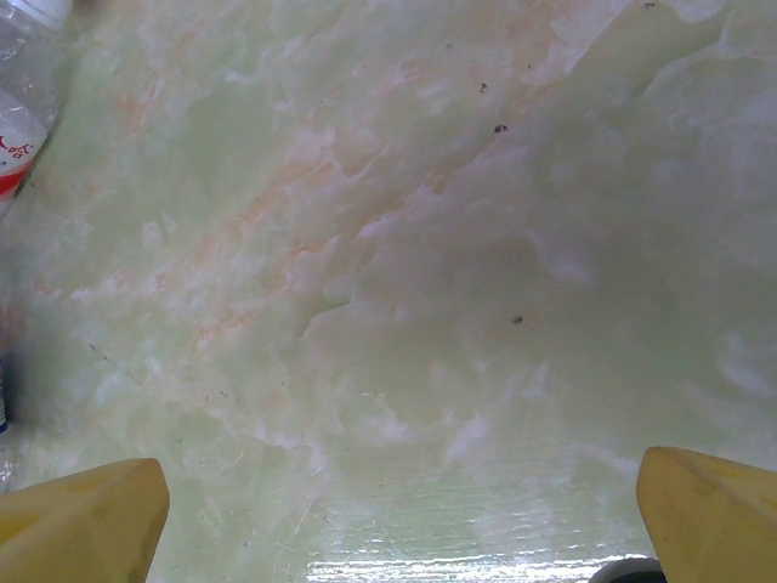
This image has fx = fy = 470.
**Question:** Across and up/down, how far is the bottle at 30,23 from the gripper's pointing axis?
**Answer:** 192 mm left, then 97 mm up.

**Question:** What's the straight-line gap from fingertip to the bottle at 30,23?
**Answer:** About 303 mm.

